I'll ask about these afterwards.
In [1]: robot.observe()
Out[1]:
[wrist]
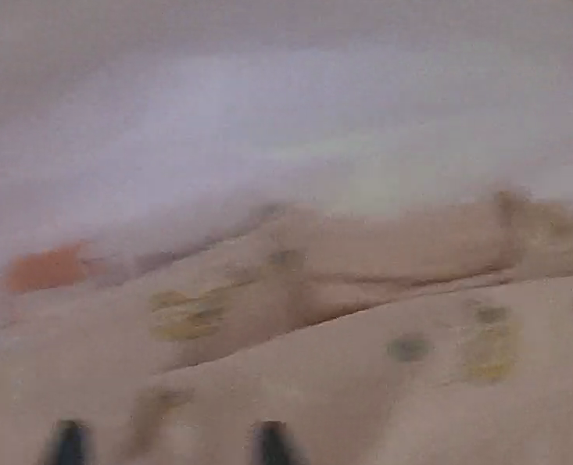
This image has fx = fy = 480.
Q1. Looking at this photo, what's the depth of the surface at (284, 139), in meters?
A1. 0.267

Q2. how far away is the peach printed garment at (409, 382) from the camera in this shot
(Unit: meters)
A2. 0.180

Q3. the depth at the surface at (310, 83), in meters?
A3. 0.301

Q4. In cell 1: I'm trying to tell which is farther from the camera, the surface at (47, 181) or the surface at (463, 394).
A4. surface at (47, 181)

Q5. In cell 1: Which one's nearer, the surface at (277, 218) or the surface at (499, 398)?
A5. surface at (499, 398)

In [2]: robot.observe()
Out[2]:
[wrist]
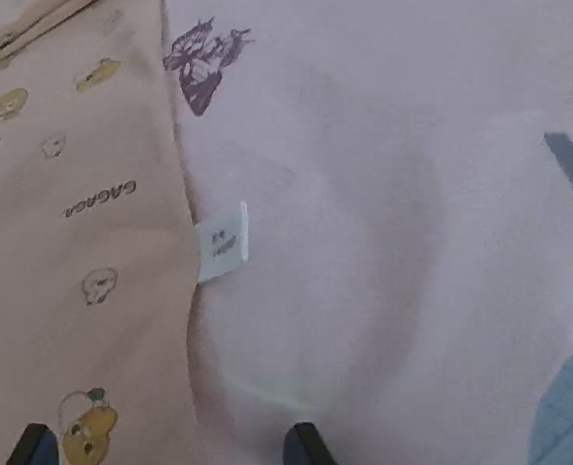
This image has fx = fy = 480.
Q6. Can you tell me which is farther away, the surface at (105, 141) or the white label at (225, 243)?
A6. surface at (105, 141)

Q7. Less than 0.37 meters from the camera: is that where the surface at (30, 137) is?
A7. Yes.

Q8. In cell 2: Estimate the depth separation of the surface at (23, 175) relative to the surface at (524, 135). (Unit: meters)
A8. 0.064

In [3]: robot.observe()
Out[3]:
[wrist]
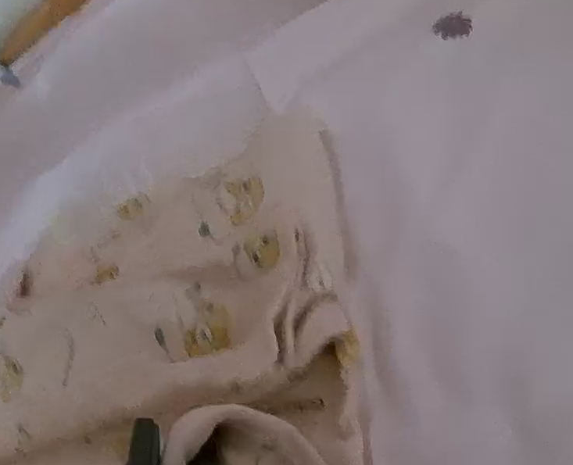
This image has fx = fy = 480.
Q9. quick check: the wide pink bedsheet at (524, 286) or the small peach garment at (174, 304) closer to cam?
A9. wide pink bedsheet

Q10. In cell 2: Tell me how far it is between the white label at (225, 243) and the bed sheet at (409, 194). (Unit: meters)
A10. 0.053

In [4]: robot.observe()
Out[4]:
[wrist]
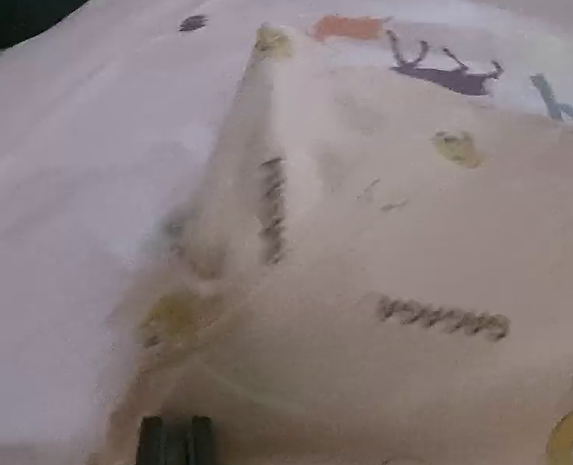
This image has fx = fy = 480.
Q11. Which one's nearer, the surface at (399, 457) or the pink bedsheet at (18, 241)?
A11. surface at (399, 457)

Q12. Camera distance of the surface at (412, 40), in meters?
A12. 0.302

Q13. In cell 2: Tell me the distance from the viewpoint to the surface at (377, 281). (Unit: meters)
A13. 0.118

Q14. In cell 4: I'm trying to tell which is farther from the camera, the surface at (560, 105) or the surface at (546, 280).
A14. surface at (560, 105)

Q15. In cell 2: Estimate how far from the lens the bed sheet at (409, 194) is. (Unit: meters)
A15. 0.126

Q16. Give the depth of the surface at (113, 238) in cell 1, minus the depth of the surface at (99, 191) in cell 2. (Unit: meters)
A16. 0.066

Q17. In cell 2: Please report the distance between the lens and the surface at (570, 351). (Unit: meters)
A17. 0.094

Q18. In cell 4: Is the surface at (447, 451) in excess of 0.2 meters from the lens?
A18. No.

